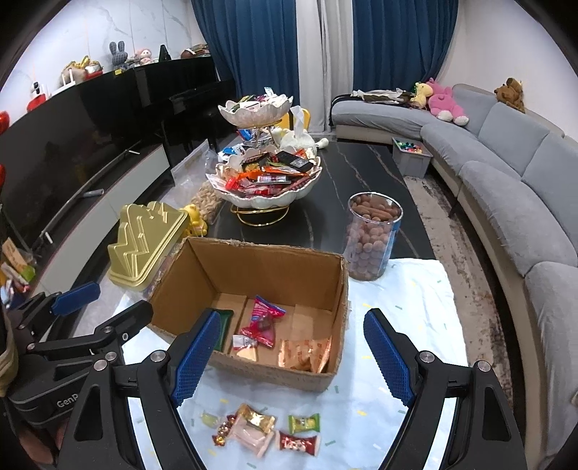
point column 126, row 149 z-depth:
4 ft
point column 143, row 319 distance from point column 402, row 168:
6 ft
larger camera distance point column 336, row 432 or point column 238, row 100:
point column 238, row 100
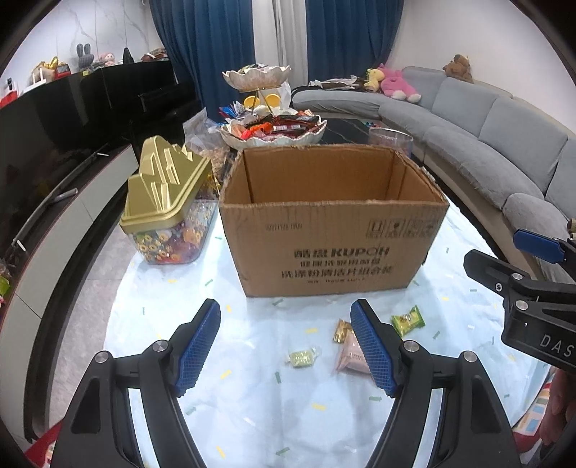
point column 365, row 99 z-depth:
5 ft
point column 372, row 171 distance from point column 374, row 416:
1 ft
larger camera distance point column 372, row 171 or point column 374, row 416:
point column 372, row 171
